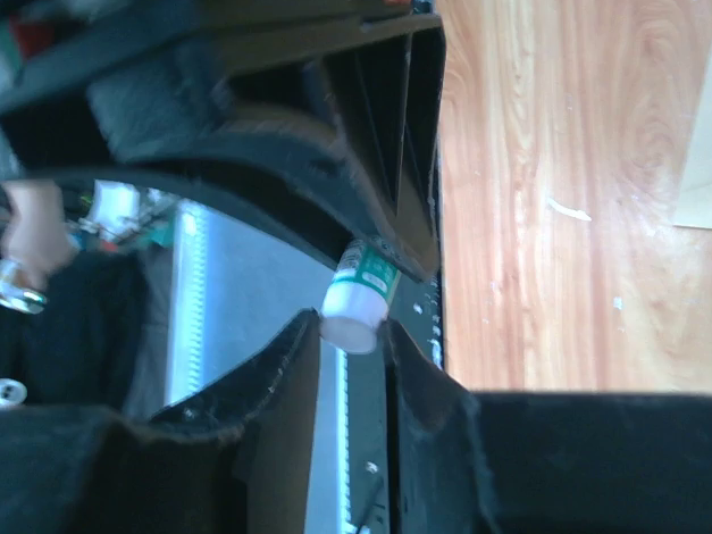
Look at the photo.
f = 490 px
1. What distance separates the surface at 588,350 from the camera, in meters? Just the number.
0.308
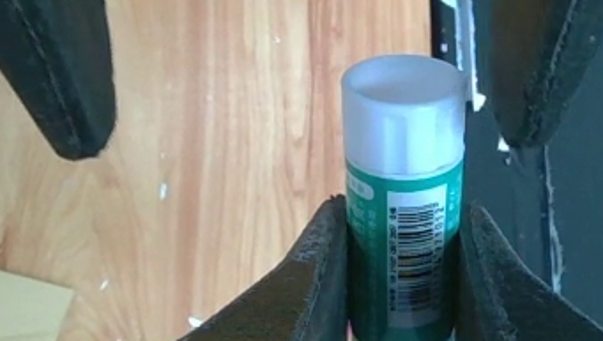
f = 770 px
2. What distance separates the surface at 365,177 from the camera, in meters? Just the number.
0.118
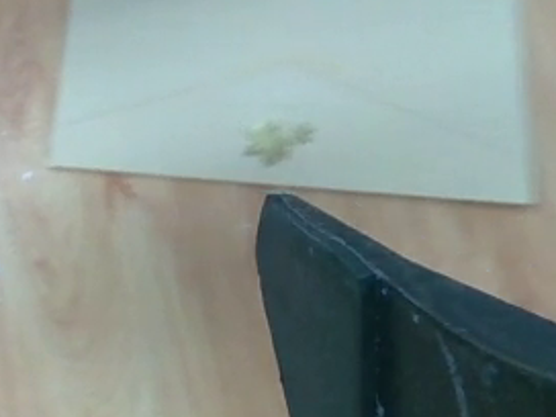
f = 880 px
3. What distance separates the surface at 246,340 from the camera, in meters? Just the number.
0.409
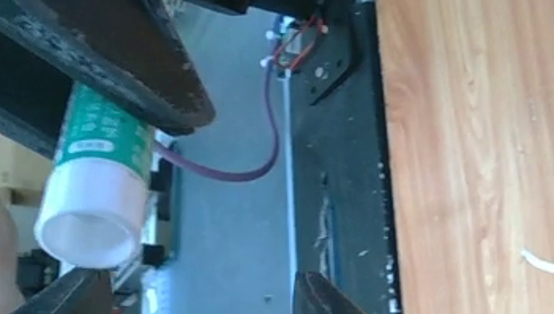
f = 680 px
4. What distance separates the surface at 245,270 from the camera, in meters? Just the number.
0.634
